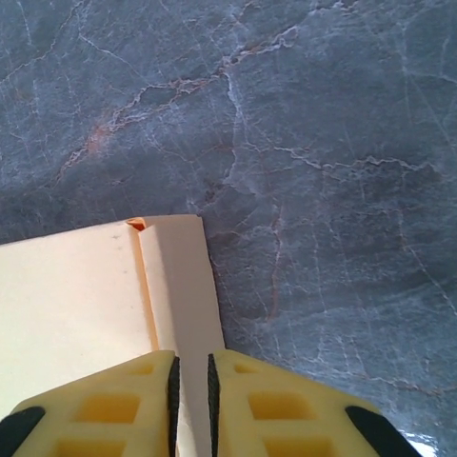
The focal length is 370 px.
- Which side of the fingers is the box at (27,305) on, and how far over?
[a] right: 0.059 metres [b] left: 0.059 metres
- [b]
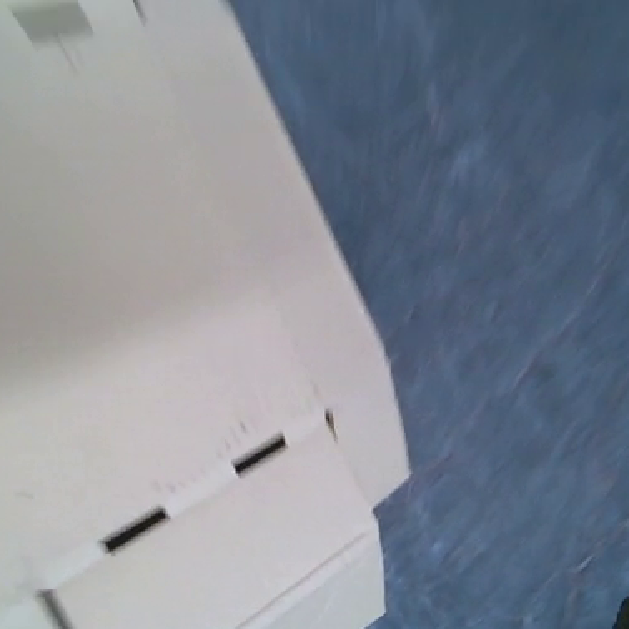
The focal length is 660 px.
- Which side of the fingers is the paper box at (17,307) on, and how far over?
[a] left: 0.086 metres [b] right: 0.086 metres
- [a]
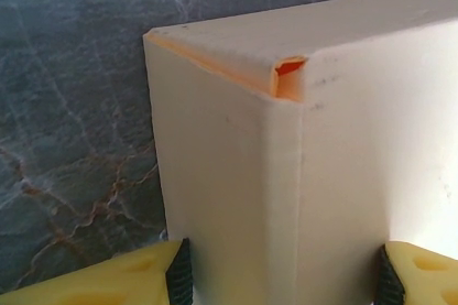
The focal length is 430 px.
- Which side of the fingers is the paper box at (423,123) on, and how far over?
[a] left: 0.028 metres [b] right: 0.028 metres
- [b]
